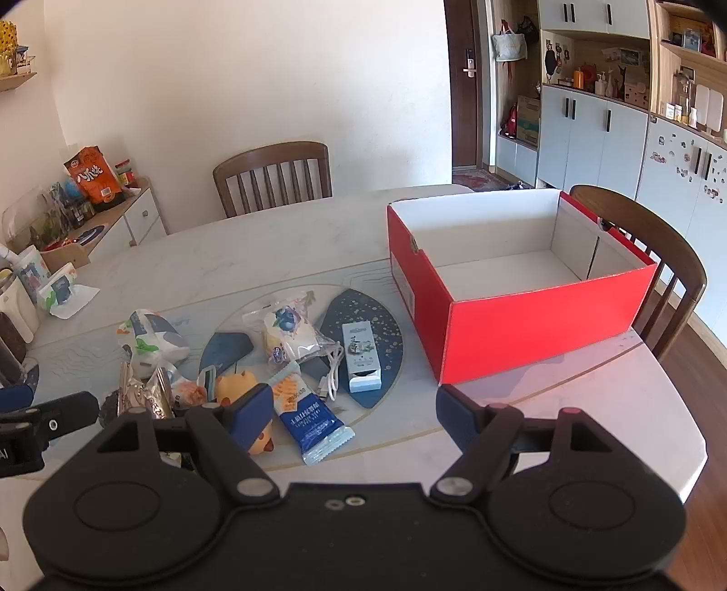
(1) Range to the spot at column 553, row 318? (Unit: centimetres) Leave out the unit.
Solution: 29.1
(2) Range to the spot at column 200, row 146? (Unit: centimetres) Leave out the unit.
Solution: 112.0
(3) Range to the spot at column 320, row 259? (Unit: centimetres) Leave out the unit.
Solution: 53.7
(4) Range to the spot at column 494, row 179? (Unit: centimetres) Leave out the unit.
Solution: 278.9
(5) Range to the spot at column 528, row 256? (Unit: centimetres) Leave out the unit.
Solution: 48.4
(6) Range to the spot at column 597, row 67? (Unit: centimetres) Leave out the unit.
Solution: 149.1
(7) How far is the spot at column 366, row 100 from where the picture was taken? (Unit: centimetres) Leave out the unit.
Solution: 115.8
